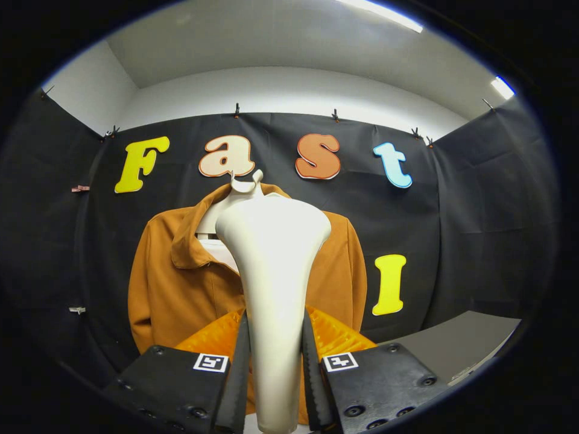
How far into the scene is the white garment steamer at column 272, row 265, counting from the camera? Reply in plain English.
Its depth is about 116 millimeters.
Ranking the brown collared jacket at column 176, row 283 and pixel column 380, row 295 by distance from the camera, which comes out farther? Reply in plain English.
Farther: pixel column 380, row 295
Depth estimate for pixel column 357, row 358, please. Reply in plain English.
59 millimeters, roughly.
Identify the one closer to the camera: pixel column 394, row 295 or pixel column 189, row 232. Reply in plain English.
Going with pixel column 189, row 232.
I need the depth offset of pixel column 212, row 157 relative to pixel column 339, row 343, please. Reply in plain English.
by 665 millimeters
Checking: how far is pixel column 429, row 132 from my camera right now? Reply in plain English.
It's 1089 millimeters away.
